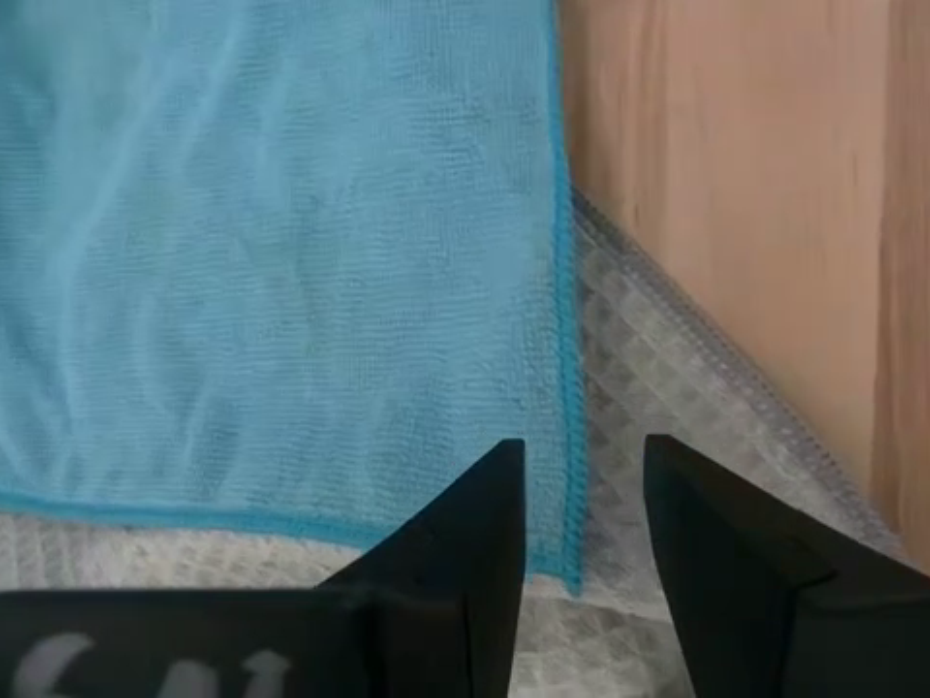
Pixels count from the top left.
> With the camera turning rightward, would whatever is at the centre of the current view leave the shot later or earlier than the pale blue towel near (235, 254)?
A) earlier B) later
B) later
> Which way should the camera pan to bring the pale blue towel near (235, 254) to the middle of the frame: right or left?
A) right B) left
B) left
